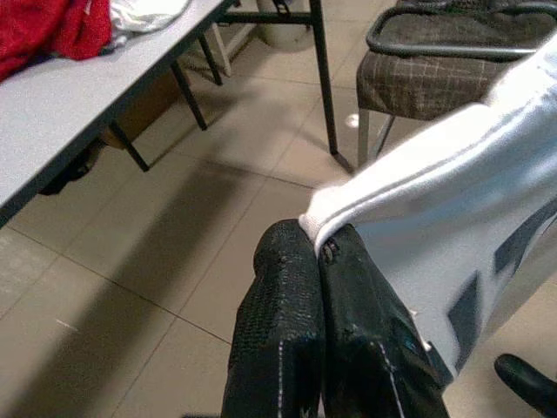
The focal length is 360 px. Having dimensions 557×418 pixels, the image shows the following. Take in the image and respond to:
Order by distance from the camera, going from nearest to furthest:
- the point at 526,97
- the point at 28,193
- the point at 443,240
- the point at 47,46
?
1. the point at 526,97
2. the point at 443,240
3. the point at 28,193
4. the point at 47,46

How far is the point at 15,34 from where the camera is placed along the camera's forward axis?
1.557ft

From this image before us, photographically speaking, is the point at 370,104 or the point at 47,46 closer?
the point at 47,46

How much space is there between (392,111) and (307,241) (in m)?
0.935

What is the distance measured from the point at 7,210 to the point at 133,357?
796 millimetres

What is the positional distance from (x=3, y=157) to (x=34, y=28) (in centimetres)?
21.7

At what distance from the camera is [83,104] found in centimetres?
39.6

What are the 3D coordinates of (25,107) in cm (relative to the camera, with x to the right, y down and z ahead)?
(-30.9, -12.4, 42.3)

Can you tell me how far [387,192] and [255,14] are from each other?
3.462ft

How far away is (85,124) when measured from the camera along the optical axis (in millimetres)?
370

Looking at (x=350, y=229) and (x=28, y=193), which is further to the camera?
(x=28, y=193)

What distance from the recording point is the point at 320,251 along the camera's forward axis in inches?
3.01

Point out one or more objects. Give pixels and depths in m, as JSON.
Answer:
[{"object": "chair", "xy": [435, 78], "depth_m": 0.817}, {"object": "white fabric", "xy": [417, 192], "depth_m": 0.084}]

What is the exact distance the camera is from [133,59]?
1.444 feet

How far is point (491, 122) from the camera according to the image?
85 mm

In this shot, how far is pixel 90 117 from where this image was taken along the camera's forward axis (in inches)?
14.82

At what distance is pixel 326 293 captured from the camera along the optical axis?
0.066m

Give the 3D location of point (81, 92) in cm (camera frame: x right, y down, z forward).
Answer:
(-23.7, -13.9, 41.4)
